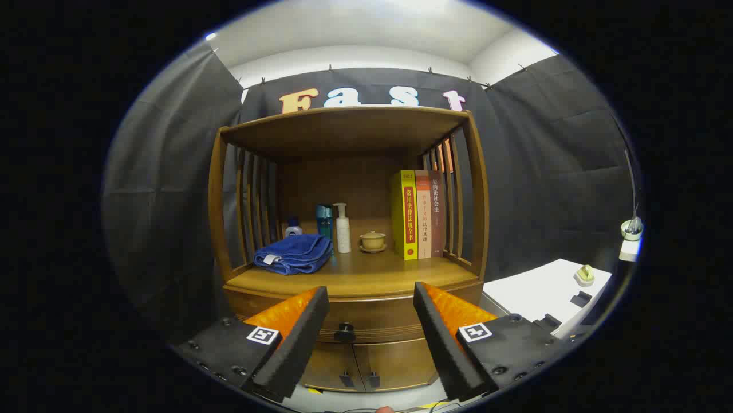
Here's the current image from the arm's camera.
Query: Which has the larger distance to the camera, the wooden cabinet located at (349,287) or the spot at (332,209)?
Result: The spot at (332,209).
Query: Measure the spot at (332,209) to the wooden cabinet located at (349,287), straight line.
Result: 14.2 in.
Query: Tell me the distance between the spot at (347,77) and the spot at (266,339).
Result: 64.0 in.
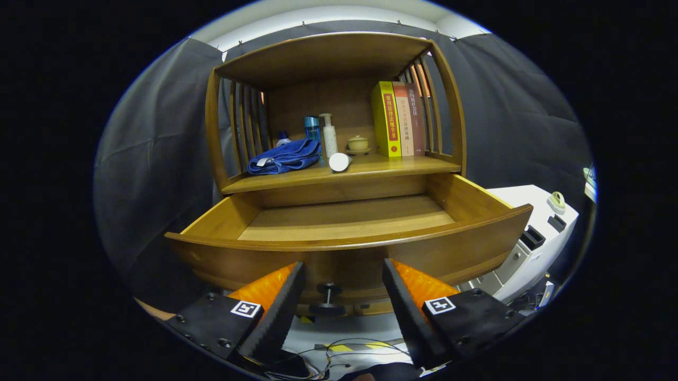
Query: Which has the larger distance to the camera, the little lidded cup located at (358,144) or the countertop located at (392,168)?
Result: The little lidded cup.
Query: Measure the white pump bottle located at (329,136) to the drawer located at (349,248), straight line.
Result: 20.3 in.
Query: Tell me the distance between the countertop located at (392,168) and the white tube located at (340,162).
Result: 3.9 in.
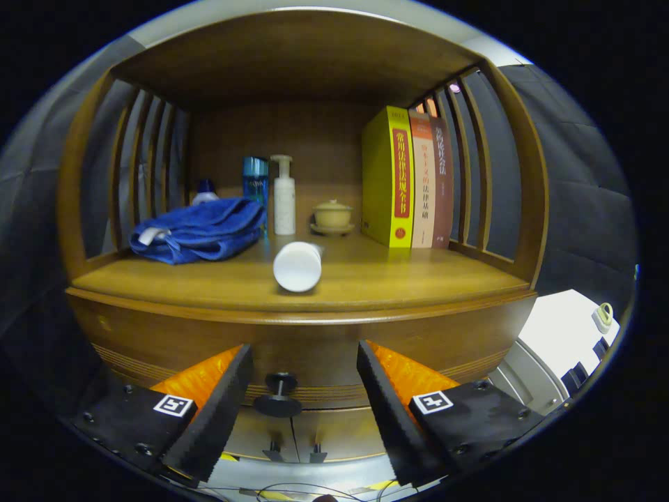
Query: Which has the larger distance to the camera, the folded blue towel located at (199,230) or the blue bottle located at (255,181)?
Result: The blue bottle.
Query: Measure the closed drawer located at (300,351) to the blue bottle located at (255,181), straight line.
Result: 14.1 in.
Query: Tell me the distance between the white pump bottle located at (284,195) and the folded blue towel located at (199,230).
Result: 8.8 in.
